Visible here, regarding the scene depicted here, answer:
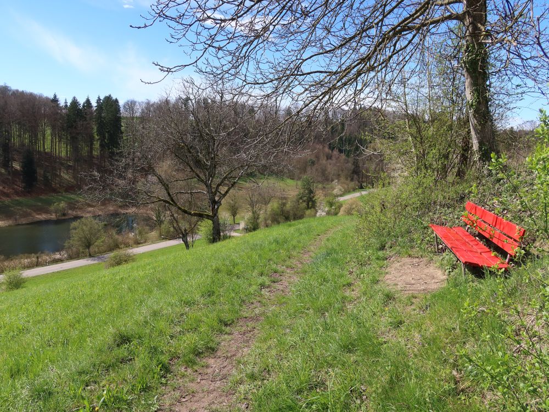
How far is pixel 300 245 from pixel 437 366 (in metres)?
5.95

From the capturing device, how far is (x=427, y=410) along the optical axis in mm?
2074

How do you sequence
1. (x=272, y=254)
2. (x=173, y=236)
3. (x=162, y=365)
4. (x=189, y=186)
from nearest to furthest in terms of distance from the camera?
(x=162, y=365)
(x=272, y=254)
(x=189, y=186)
(x=173, y=236)

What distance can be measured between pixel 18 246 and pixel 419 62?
40487 millimetres

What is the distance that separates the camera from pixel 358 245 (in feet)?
22.0

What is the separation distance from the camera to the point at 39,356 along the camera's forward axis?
143 inches

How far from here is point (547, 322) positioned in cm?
177

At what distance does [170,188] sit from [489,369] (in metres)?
21.6

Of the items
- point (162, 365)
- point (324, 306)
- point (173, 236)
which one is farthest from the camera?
point (173, 236)

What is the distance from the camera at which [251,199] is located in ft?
101

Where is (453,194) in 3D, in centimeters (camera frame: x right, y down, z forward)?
(369, -24, 636)

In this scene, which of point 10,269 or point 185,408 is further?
point 10,269

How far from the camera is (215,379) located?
3.21m

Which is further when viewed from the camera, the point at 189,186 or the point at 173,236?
the point at 173,236

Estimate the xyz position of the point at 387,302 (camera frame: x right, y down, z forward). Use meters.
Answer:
(1.40, 1.19, 3.80)

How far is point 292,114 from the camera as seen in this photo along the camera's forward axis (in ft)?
13.9

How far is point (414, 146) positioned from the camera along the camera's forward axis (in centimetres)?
841

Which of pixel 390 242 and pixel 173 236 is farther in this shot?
pixel 173 236

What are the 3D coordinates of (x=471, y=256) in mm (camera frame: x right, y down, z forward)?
(2367, 602, 3699)

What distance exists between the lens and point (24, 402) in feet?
9.41

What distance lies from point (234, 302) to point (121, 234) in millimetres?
34572

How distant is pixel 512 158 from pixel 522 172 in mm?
3425

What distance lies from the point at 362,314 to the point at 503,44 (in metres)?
3.98
